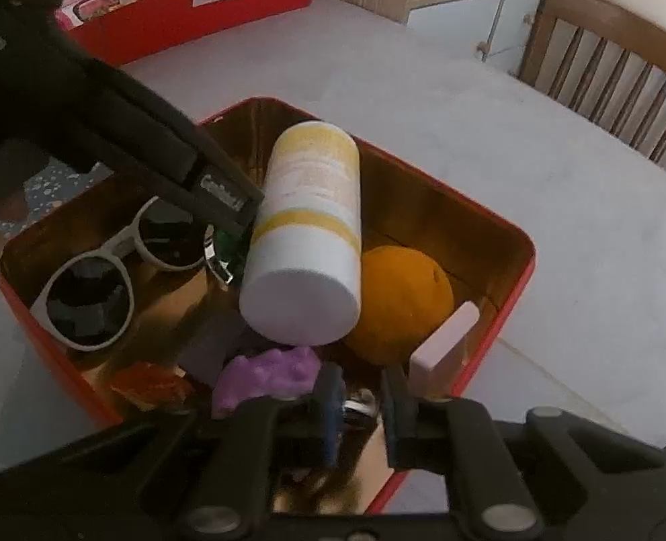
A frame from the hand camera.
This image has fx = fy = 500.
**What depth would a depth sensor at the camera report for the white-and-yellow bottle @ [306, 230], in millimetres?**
about 182 mm

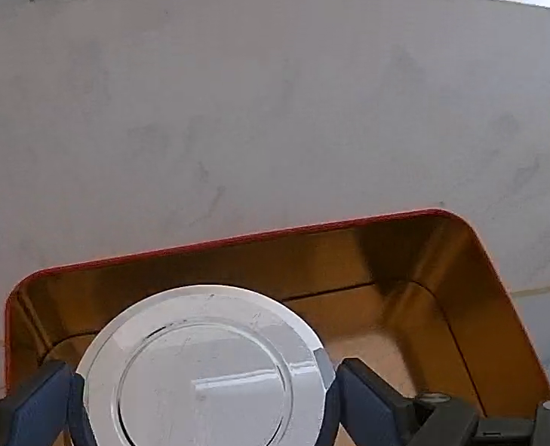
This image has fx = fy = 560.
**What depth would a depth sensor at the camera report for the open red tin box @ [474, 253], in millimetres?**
about 216 mm

